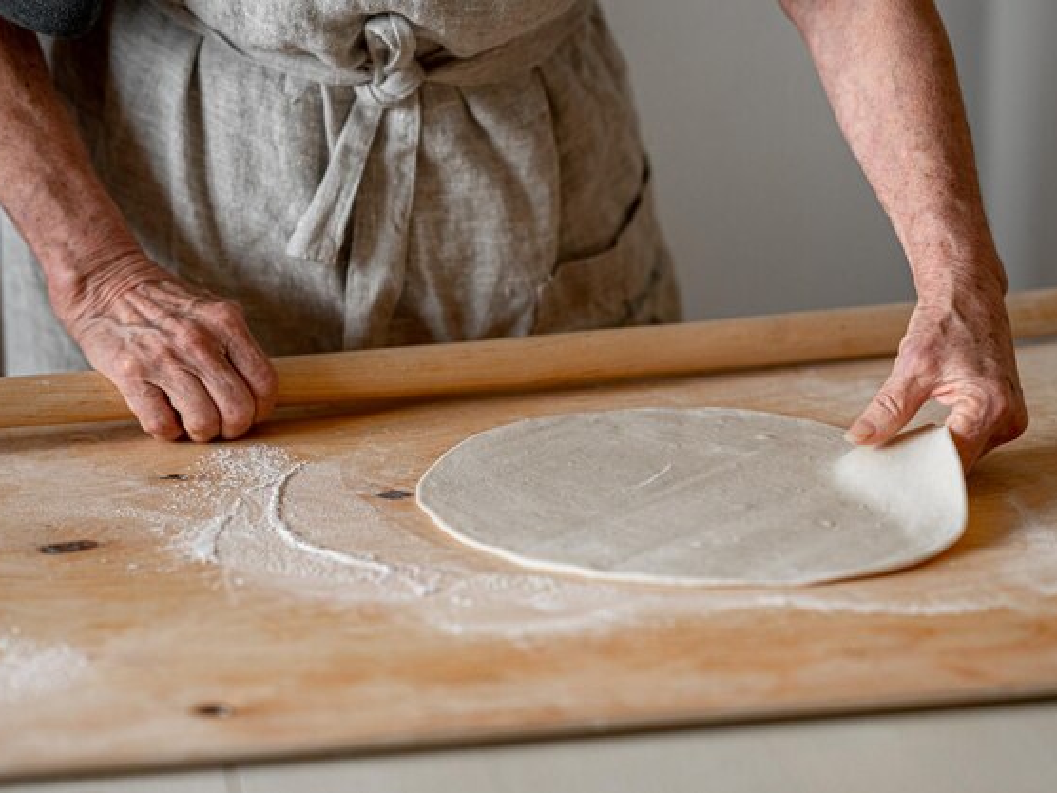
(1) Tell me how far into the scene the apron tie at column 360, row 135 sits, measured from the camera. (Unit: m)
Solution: 1.55 metres.
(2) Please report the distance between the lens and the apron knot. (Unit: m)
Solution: 1.50 metres.
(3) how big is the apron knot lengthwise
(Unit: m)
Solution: 0.06 metres.
